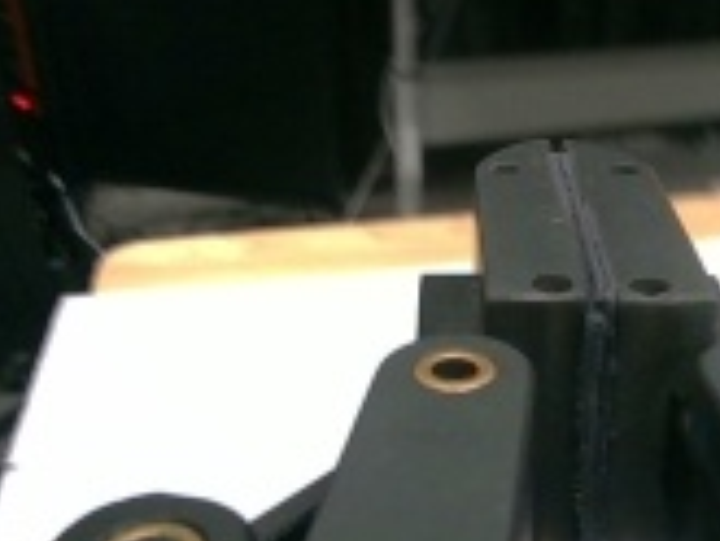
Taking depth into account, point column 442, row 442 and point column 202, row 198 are 2.27 metres apart.
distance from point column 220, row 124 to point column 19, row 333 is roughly 0.76 metres
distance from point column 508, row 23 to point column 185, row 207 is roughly 0.89 metres
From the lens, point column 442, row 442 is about 0.07 metres away.
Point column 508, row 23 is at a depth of 2.27 metres.
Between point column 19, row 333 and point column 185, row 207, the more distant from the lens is point column 185, row 207.
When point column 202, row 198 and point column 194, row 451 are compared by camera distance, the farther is point column 202, row 198.
